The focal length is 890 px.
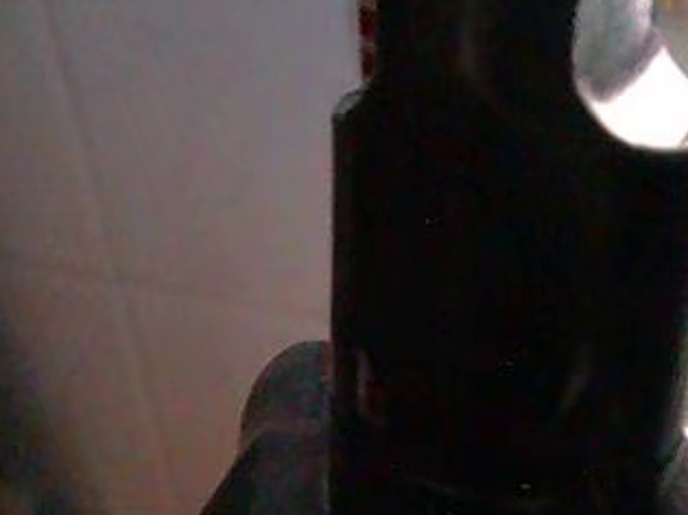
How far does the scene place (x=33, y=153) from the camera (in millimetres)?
544

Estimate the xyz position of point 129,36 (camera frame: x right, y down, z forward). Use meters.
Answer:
(-0.106, -0.110, 0.467)

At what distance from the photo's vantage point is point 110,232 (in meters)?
0.554

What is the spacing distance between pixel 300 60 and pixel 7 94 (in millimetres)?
195

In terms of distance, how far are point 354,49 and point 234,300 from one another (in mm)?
187

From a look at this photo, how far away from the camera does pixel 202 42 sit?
449mm

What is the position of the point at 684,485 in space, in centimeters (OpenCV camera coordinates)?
(2.5, 1.7, 6.4)

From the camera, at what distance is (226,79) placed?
0.455 meters

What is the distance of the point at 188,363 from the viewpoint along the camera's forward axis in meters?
0.593

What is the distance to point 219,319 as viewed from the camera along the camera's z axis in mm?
554

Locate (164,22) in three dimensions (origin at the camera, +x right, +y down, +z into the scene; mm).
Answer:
(-86, -113, 454)

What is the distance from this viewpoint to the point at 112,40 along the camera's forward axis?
0.473 meters

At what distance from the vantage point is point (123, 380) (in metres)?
0.634

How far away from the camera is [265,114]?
455mm
